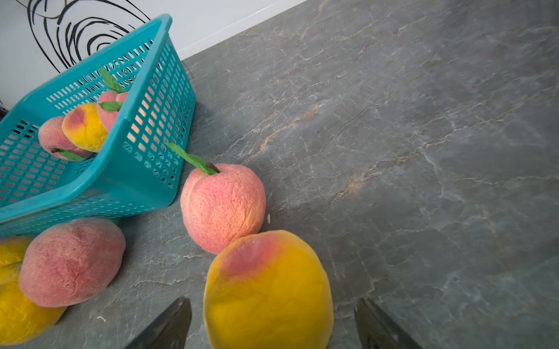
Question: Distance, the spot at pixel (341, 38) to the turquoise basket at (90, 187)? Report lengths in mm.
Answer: approx. 332mm

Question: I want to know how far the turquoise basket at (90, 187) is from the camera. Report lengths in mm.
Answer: approx. 150mm

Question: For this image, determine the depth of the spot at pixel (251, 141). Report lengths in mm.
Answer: approx. 251mm

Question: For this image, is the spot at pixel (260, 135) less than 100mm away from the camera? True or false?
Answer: false

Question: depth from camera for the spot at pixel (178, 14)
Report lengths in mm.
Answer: approx. 420mm

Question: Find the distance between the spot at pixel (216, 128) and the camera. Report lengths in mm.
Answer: approx. 288mm

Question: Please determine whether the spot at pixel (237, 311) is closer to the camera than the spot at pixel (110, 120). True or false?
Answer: true

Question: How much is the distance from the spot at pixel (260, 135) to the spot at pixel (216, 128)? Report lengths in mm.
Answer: approx. 78mm

